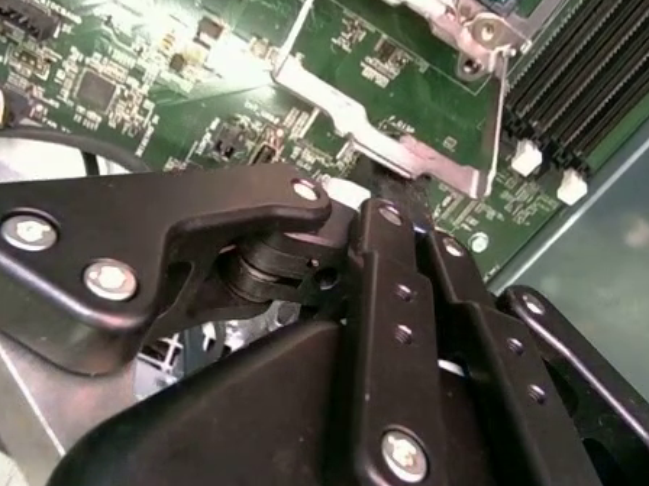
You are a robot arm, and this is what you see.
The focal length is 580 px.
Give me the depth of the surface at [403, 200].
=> It's 141 millimetres away.
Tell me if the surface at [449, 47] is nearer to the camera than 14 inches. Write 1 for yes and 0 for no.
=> 1
